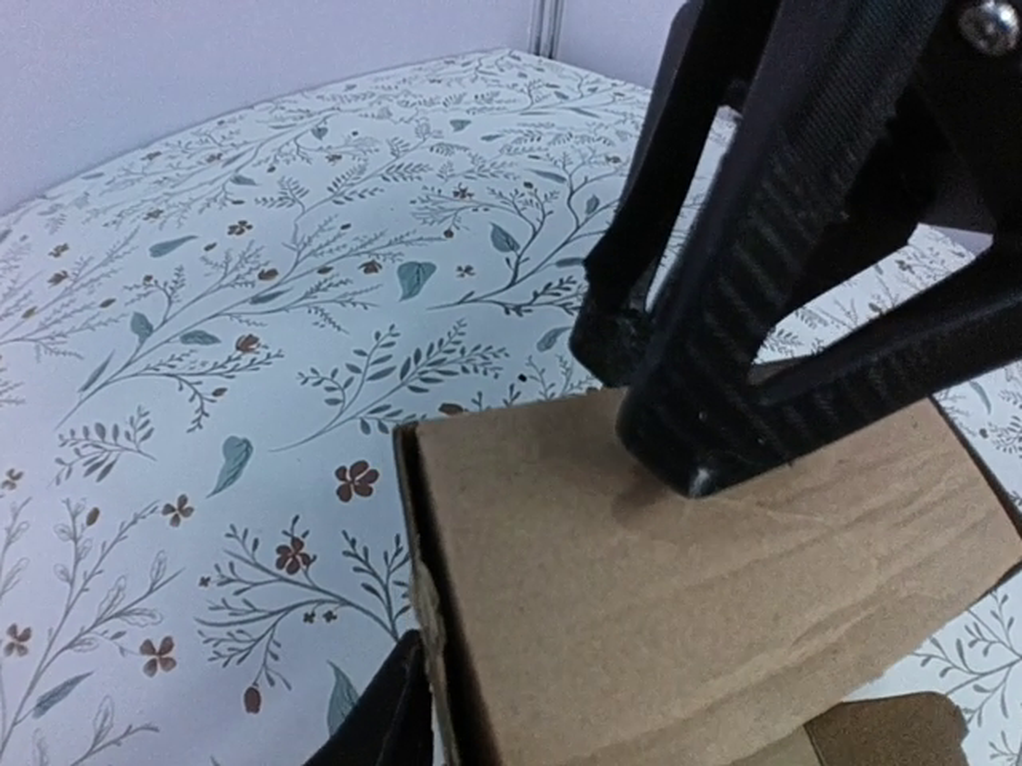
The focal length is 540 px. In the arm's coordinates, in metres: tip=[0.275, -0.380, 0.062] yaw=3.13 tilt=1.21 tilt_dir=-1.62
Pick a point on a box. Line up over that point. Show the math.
Box: pixel (615, 621)
Spot straight below the gripper: (508, 657)
Error right in the image ~ 0.010 m
Error up in the image ~ -0.006 m, after correcting for the viewing angle (in raw pixels, the point is above the landing spot)
Image right, in the arm's axes = (cos(yaw), sin(yaw)) = (cos(3.13), sin(3.13)) = (-1.000, 0.012)
Image up, in the arm's axes = (-sin(yaw), cos(yaw)) = (-0.012, -1.000)
Move = error right * image right + error up * image up = 0.010 * (-1.000, 0.012) + (-0.006) * (-0.012, -1.000) = (-0.010, 0.006) m
Goal = tip + move = (0.275, -0.380) + (-0.010, 0.006) = (0.265, -0.374) m
Distance to move = sqrt((-0.010)**2 + 0.006**2) = 0.012 m
Lined up before the move (within 0.02 m)? 0.012 < 0.02, so yes
